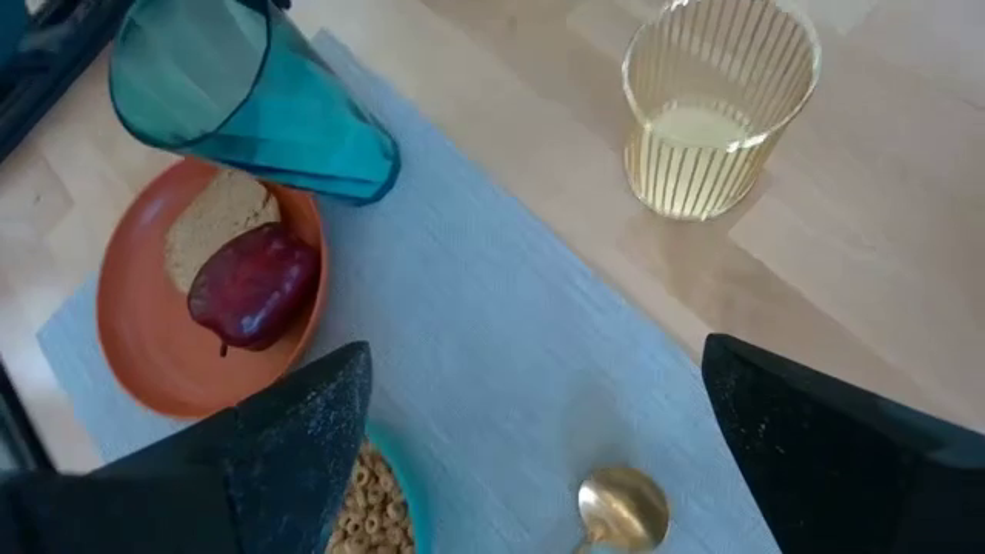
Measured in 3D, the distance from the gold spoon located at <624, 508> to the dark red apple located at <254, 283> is twenty-five centimetres.
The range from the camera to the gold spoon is twenty-six centimetres.
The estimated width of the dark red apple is eight centimetres.
